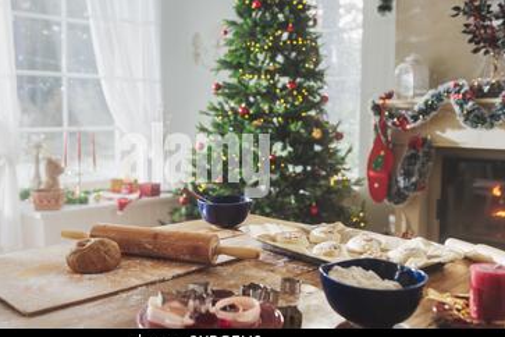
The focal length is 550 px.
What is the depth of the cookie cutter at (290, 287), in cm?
88.4
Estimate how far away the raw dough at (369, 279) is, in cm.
74.0
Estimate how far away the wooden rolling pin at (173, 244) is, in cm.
109.0
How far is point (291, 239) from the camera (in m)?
1.124
